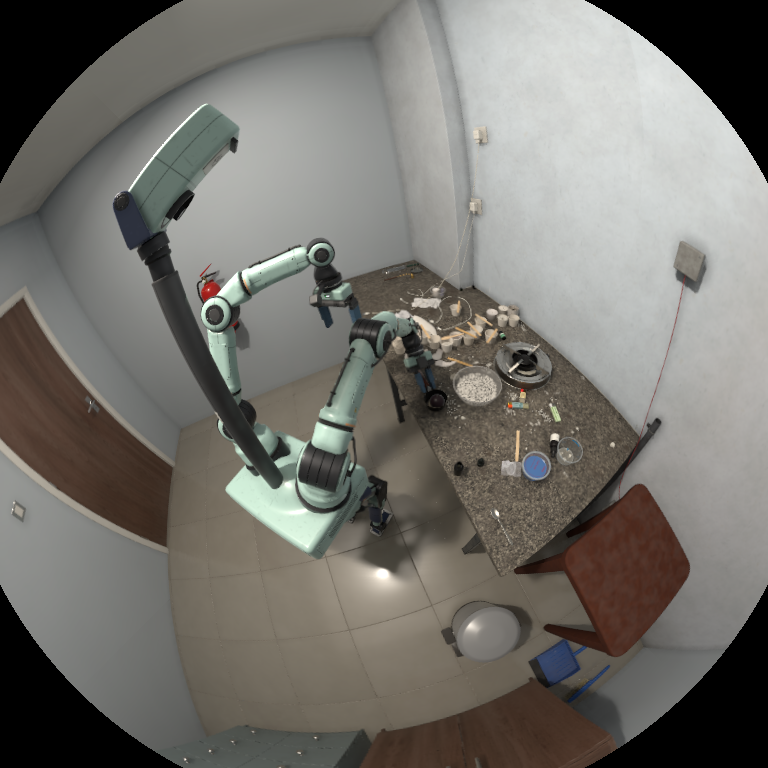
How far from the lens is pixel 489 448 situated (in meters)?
0.753

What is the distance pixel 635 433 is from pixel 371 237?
1.894m

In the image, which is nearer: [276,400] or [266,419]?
[266,419]

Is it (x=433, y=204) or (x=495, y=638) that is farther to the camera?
(x=433, y=204)

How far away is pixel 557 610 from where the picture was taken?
76.2cm

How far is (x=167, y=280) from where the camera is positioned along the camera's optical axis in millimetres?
289

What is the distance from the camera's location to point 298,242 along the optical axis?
151.5 centimetres

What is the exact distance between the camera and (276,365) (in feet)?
6.902

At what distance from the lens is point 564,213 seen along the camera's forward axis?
625 mm

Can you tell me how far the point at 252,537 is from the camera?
4.387 ft

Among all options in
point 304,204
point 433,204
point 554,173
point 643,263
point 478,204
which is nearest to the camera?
point 643,263

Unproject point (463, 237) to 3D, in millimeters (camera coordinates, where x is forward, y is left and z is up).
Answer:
(1206, -426, 786)

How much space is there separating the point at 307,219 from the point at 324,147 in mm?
514

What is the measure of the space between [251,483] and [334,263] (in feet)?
5.068

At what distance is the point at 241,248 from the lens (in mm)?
1390

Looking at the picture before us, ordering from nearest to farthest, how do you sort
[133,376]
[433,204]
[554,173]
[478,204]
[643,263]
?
1. [643,263]
2. [554,173]
3. [478,204]
4. [433,204]
5. [133,376]

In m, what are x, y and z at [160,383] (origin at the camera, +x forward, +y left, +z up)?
(1.734, 1.996, 0.004)

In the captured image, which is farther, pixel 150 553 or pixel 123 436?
pixel 123 436

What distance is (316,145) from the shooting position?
3.596ft

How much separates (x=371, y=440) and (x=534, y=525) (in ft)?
4.157

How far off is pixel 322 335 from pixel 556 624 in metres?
2.535

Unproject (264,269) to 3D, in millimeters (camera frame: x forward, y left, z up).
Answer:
(533, 283, 271)

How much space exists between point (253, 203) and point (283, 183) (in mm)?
226
